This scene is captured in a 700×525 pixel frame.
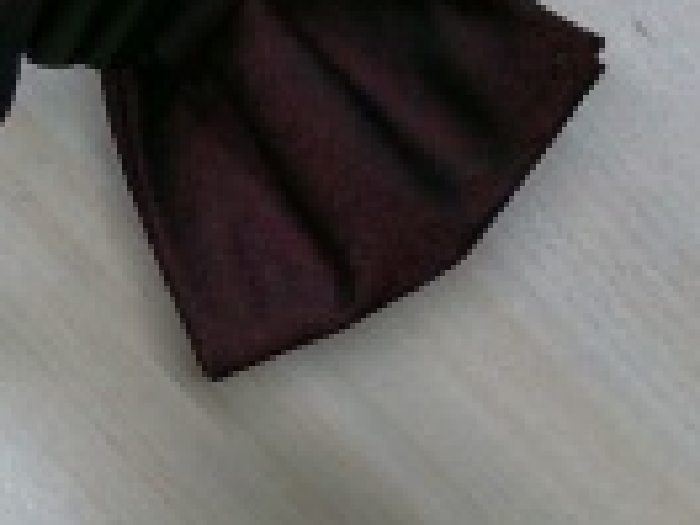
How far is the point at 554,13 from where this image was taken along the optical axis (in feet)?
0.483

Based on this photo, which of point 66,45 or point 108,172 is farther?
point 108,172

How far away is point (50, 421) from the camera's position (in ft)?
0.471

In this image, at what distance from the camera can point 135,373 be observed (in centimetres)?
14.5

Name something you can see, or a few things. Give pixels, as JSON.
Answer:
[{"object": "bow tie", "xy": [320, 108]}]

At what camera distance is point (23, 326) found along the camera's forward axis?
0.143 m

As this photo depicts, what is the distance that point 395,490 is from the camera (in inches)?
5.89

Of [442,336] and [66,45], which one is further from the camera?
[442,336]

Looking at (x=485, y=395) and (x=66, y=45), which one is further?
(x=485, y=395)

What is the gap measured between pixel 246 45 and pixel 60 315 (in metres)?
0.041

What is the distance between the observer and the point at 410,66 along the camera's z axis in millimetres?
146

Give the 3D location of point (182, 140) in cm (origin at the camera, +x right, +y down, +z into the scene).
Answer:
(-2.1, -1.5, 14.2)

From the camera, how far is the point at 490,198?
0.482 ft

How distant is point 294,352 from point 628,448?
4.6 cm

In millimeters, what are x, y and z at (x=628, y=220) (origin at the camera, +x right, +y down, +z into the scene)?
(36, -5, 152)

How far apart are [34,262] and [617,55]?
0.078m

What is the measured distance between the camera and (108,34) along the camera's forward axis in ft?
0.387

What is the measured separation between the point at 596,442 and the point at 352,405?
33mm
